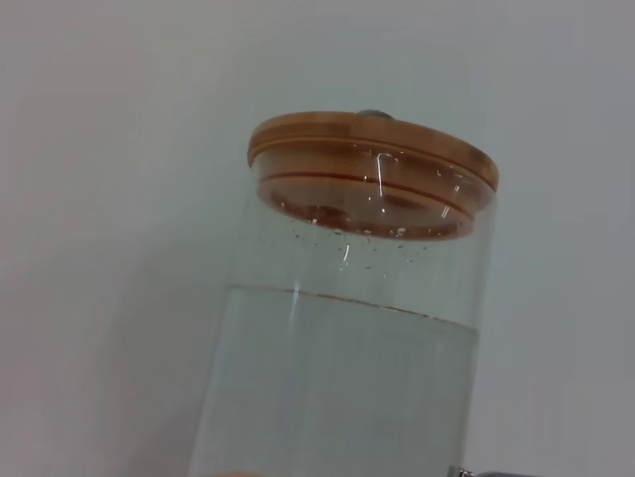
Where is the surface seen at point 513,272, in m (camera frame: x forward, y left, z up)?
(0.501, -0.167, -0.026)

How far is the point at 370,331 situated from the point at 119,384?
0.189 metres

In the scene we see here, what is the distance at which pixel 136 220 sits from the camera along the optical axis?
0.432 metres

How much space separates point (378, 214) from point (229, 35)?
205 millimetres

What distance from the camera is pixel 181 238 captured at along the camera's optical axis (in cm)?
43.8

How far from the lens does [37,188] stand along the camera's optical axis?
0.418 meters

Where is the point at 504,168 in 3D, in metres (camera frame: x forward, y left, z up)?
(0.505, -0.161, 0.061)

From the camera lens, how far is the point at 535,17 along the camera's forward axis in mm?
518

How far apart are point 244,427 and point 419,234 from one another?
0.155 meters

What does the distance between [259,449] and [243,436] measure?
1.5 centimetres

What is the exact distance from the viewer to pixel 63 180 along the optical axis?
0.422 m

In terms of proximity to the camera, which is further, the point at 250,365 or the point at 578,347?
the point at 578,347

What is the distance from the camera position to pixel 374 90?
0.480 meters

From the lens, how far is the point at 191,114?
1.462 feet

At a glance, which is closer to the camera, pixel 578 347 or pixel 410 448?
pixel 410 448

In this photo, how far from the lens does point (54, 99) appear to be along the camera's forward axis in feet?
1.392

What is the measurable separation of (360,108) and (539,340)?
0.242m

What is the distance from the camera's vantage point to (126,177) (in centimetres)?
43.2

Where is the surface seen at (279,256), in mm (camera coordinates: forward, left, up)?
(389, 20, -10)

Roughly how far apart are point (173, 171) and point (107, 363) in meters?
0.142
